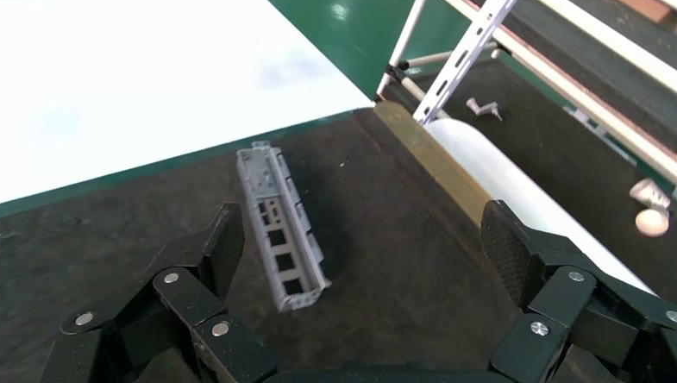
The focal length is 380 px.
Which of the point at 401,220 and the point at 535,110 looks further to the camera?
the point at 535,110

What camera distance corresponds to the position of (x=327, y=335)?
244mm

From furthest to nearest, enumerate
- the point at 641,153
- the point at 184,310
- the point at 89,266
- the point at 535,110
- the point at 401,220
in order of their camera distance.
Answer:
the point at 535,110 → the point at 641,153 → the point at 401,220 → the point at 89,266 → the point at 184,310

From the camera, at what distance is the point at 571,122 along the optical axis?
1.416 meters

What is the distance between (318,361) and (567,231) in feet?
1.179

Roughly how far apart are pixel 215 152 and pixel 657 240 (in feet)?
4.375

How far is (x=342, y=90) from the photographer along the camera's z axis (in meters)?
0.615

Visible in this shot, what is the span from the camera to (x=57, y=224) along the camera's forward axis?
237 millimetres

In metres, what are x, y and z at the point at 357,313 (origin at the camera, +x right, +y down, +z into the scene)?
(0.013, 0.085, 0.260)

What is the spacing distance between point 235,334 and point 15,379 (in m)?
0.183

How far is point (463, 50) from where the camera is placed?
486mm

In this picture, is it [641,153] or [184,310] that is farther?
[641,153]

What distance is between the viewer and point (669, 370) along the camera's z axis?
3.19 inches

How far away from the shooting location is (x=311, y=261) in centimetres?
24.9

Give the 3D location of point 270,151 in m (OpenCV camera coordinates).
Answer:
(-0.054, -0.032, 0.296)

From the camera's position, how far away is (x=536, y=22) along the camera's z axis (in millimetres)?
827

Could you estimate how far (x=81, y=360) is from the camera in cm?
7.8

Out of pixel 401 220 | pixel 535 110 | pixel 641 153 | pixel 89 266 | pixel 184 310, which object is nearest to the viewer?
pixel 184 310

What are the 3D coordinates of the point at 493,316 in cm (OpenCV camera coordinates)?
(12.1, 9.7, 29.1)

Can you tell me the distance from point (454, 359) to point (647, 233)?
1184 mm

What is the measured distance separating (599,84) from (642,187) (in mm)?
638

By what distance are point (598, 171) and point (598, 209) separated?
206 millimetres

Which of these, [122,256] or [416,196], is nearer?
[122,256]
